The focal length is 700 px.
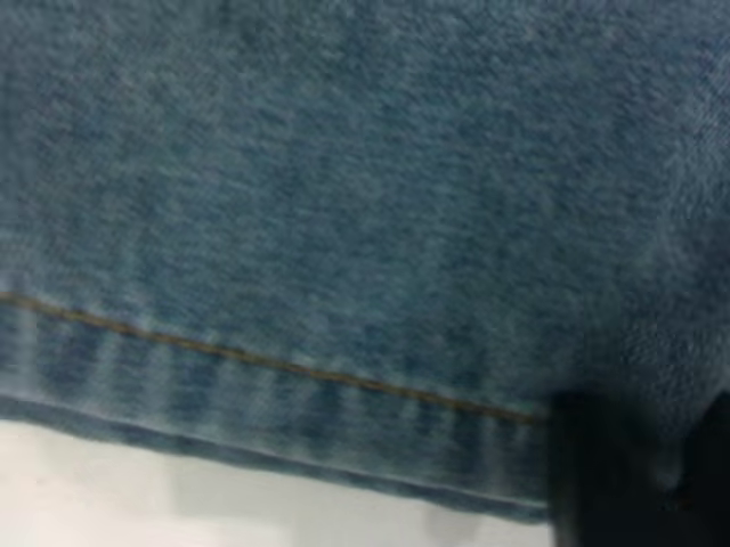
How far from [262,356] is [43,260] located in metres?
0.042

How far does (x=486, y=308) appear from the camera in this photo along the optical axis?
0.124 meters

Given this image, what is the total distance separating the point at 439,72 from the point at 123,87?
0.167ft

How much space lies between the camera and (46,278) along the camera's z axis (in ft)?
0.417

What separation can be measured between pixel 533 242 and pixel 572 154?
0.016m

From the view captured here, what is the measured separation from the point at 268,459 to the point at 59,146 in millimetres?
69

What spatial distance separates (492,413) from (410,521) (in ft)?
0.096

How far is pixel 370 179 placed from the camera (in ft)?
0.387

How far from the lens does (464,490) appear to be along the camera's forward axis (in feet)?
0.445

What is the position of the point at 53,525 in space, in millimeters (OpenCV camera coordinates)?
(-64, 49, 141)

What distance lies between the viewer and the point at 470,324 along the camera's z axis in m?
0.126

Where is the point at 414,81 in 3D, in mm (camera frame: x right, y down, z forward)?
(7, -32, 112)

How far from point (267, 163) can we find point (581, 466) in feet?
0.225

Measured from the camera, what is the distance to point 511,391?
0.427ft

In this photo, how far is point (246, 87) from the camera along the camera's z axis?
0.113 meters

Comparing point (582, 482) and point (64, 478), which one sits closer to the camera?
point (582, 482)

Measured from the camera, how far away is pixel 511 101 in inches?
4.41

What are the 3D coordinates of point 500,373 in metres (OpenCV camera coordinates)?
(0.023, 0.017, 0.129)

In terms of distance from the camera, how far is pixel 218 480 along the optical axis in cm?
13.8
